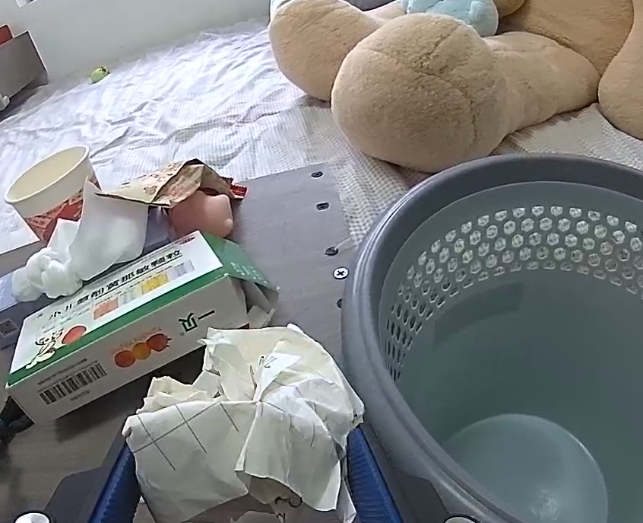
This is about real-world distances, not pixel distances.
**Question:** I want to know how far point x=571, y=271 is from point x=203, y=336.
**Answer:** 27.1 cm

**Question:** What's the as-the-crow-flies distance from point x=483, y=278 to point x=204, y=25?
**Answer:** 164.5 cm

**Question:** Of point x=483, y=278 and point x=203, y=336, which is a longer way from the camera?
**Answer:** point x=483, y=278

**Question:** Depth reading at point x=620, y=325?
**Answer:** 30.9 cm

**Question:** what's the gap in depth from point x=595, y=179 to point x=571, y=271
**Answer:** 4.4 cm

**Question:** What's the depth to point x=133, y=339?
**Answer:** 20.3 cm

**Question:** What's the distance from my viewpoint to point x=204, y=25?
**Answer:** 158.5 cm

